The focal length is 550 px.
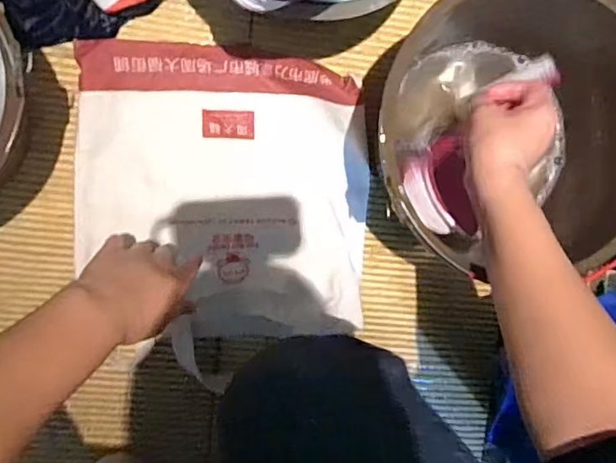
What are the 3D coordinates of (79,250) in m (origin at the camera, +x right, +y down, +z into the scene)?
(-0.249, 0.020, 0.590)

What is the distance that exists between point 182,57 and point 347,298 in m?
0.329

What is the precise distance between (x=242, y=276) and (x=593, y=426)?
38.6 cm

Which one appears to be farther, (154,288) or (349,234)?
(349,234)

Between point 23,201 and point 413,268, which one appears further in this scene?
point 413,268

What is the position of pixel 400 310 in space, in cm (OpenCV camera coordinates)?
(11.2, 9.6, 66.8)

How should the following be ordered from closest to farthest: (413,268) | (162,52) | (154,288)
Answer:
(154,288) < (162,52) < (413,268)

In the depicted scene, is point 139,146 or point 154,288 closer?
point 154,288

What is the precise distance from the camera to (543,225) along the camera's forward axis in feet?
1.365

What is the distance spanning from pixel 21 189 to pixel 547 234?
52.4 centimetres

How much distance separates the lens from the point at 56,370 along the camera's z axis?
1.148 ft

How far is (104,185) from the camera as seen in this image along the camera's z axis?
1.948 ft

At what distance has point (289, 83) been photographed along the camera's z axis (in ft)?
2.009

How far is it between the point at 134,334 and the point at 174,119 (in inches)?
10.88

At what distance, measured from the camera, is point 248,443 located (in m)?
0.603

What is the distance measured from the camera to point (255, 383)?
61.8 cm

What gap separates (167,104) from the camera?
0.602 meters

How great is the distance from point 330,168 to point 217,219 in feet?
0.473

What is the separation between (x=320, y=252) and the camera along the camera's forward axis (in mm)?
632

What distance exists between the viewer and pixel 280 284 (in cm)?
63.2

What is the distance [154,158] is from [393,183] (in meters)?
0.280

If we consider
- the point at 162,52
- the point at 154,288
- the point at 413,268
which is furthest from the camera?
the point at 413,268

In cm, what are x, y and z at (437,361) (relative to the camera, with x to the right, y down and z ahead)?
(16.2, 16.4, 68.9)
